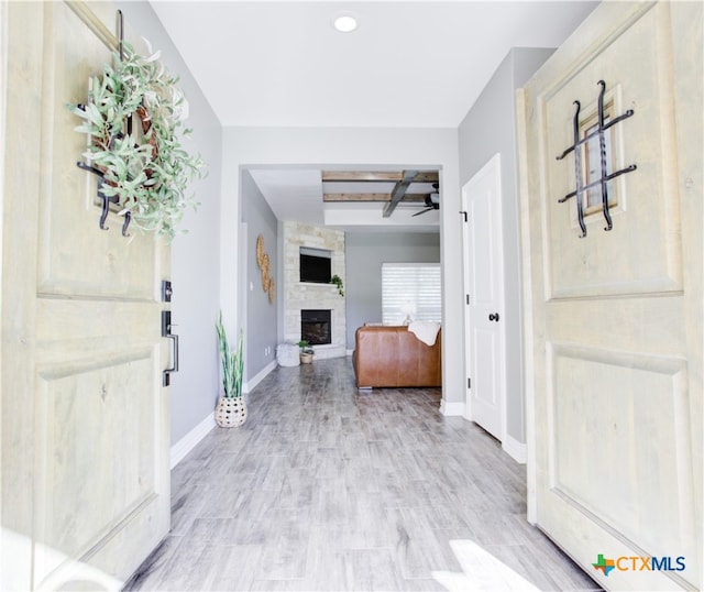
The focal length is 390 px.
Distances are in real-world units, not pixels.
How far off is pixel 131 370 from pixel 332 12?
2.13 metres

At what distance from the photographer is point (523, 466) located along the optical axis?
2.32 metres

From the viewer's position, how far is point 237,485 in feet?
6.79

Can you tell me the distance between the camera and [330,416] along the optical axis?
345 cm

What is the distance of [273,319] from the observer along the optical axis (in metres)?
6.54

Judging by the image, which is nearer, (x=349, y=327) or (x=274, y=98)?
(x=274, y=98)

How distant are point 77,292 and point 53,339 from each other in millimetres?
164

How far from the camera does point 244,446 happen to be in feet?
8.81

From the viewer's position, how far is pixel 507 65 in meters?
2.59

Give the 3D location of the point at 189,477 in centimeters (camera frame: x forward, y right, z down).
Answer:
(219, -91, 101)

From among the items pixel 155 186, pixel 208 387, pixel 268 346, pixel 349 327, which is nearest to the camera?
pixel 155 186

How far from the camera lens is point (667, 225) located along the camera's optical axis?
1.06m

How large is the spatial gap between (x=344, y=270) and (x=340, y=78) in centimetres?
548

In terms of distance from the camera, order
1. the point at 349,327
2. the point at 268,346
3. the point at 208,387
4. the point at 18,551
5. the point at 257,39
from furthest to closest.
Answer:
the point at 349,327 > the point at 268,346 > the point at 208,387 > the point at 257,39 > the point at 18,551

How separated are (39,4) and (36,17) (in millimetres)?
36

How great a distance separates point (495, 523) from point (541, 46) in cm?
278

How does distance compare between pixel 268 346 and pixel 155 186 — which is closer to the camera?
pixel 155 186

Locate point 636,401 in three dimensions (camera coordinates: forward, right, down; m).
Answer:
(1.16, 0.85, 0.31)

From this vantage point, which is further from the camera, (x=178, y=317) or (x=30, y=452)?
(x=178, y=317)

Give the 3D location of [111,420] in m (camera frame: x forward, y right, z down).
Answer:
(1.27, -0.78, 0.41)

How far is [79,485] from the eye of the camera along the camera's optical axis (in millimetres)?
1113

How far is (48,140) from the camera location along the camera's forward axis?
994mm

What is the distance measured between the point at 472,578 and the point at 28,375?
1.47 metres
